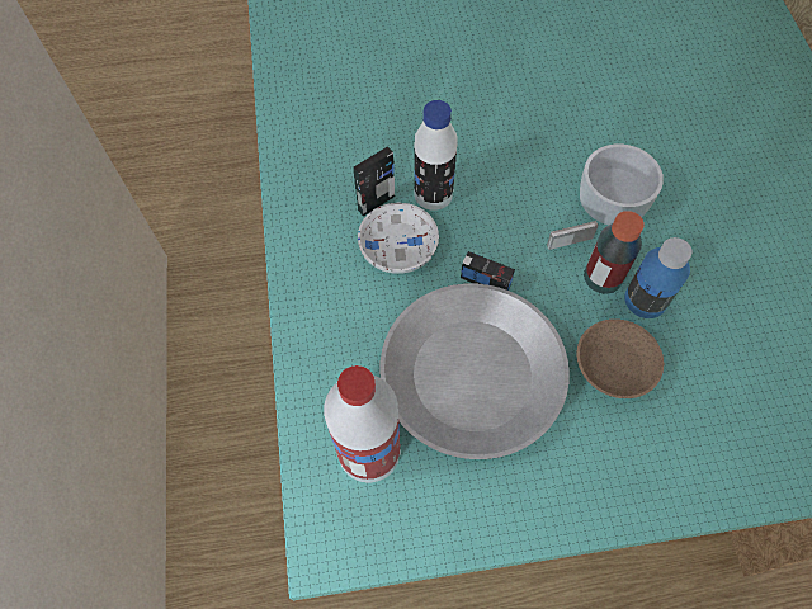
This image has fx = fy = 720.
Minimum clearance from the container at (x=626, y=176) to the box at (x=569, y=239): 0.02 metres
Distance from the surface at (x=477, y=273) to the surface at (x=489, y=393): 0.14 metres
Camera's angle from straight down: 27 deg
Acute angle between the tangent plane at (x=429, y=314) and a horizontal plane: 36 deg
